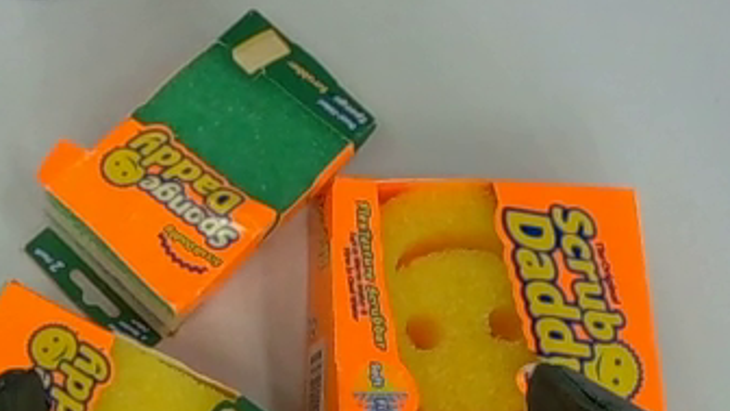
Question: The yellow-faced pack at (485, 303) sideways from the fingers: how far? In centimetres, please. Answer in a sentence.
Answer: The lateral offset of the yellow-faced pack at (485, 303) from the gripper fingertips is 8.0 cm right.

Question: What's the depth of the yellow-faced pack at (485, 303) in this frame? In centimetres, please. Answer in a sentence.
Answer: The yellow-faced pack at (485, 303) is at a depth of 33.8 cm.

